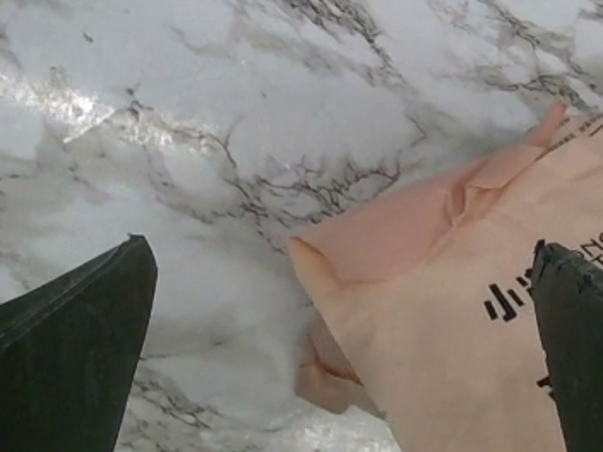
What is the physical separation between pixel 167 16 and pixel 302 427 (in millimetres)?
224

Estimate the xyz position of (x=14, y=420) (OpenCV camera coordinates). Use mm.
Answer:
(-40, 27, 100)

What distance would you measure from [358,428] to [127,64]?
0.225 m

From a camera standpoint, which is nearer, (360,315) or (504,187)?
(360,315)

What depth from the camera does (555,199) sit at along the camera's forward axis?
0.832 ft

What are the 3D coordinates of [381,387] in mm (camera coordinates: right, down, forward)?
(24, 48, 201)

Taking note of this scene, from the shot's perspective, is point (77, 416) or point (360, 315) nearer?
point (77, 416)

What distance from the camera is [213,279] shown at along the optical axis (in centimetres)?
35.1

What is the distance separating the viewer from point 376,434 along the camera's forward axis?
0.370 metres

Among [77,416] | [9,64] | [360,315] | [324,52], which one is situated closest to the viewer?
[77,416]

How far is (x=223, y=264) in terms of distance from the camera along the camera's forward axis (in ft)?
1.155

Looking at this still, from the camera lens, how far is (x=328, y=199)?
36.2 centimetres

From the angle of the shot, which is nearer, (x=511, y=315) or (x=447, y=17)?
(x=511, y=315)

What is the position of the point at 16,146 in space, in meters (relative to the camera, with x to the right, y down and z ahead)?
(-0.136, -0.039, 0.332)

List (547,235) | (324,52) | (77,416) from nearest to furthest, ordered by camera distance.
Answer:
(77,416) → (547,235) → (324,52)

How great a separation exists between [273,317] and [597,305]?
261mm

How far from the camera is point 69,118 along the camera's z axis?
336 mm

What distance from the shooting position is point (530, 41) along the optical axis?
0.383 meters

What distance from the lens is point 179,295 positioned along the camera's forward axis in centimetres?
34.8

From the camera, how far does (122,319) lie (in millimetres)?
137

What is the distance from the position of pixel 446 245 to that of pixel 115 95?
193mm

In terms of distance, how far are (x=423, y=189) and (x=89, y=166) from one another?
0.177 m

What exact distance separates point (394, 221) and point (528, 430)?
7.9 cm
